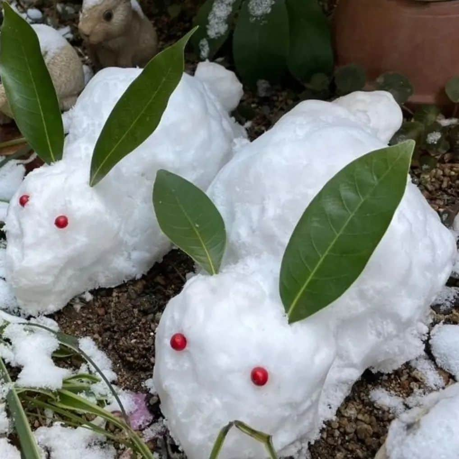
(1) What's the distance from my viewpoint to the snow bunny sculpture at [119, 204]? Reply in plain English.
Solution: The snow bunny sculpture at [119, 204] appears at a camera distance of 24.0 inches.
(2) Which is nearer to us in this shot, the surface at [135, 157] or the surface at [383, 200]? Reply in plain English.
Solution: When the surface at [135, 157] and the surface at [383, 200] are compared by distance to the camera, the closer is the surface at [383, 200].
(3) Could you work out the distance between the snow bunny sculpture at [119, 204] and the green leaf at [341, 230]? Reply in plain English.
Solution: The snow bunny sculpture at [119, 204] and the green leaf at [341, 230] are 6.7 inches apart.
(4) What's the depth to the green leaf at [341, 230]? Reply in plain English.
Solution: From the lens, the green leaf at [341, 230] is about 19.7 inches away.
